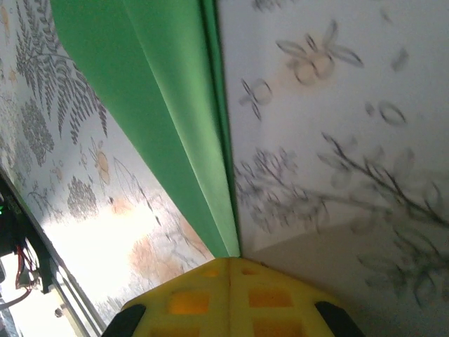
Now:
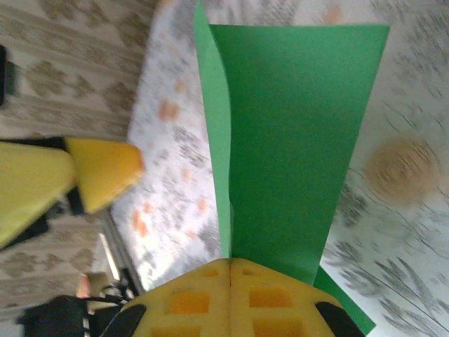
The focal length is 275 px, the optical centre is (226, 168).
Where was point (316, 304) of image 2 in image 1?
on the gripper
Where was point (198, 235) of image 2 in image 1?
[17, 69]
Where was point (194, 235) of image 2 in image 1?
[14, 73]
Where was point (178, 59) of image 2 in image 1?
out of view
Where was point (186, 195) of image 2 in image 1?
out of view
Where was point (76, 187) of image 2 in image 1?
out of view
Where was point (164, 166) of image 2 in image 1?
out of view
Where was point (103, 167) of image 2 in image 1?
out of view
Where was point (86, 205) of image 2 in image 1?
out of view
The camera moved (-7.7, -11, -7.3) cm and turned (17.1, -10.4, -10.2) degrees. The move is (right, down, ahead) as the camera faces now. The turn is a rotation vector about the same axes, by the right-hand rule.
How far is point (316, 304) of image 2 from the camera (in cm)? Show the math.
Same point in image 1: it moves with the camera, so can't triangulate
Estimated depth ~ 6.2 cm
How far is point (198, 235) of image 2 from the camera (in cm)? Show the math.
Same point in image 1: (17, 69)
Lens distortion: small
Corrected for the turn = (17, 69) rotated by (-17.1, 10.4, 10.2) degrees = (108, 135)
Shift in y = 135 - 235 = -100 px
Pixels from centre = 135 - 168 = -33 px
Depth = (focal length * move down - pixels from centre * move ahead) / shift = (275 * (-11) - (-33) * (-7.3)) / (-100) = (-3025 - 240.9) / (-100) = -3265.9 / (-100) = 32.7 cm
